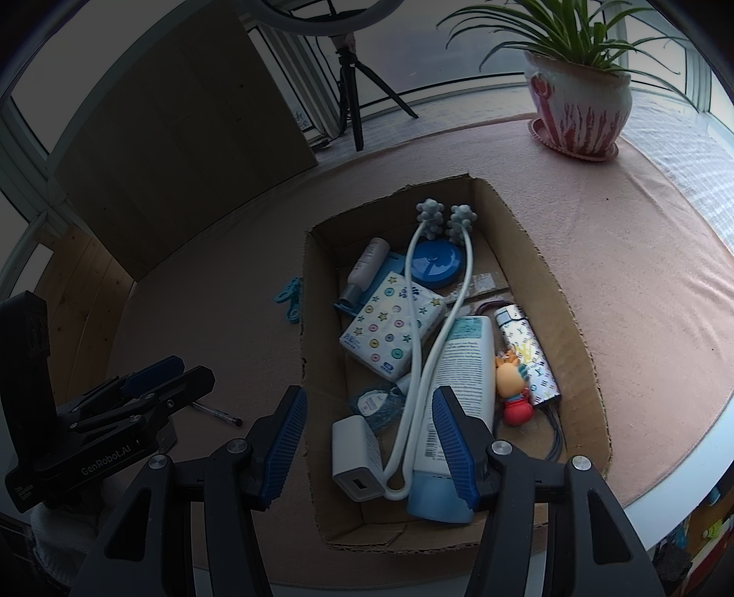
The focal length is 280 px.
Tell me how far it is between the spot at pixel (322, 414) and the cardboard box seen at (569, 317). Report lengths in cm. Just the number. 16.6
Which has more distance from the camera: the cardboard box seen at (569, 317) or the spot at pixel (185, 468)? cardboard box seen at (569, 317)
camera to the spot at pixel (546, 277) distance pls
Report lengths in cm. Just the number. 15.4
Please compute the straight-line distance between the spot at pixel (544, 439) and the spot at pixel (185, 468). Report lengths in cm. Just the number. 19.8
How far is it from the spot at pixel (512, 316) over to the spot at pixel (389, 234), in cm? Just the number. 13.5
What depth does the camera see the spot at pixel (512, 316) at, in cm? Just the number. 19.5
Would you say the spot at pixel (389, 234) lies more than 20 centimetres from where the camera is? yes
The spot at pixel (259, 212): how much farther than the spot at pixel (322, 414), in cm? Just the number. 25.0
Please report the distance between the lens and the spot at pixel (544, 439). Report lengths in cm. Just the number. 15.2
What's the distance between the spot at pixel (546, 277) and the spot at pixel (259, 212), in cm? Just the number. 43.0
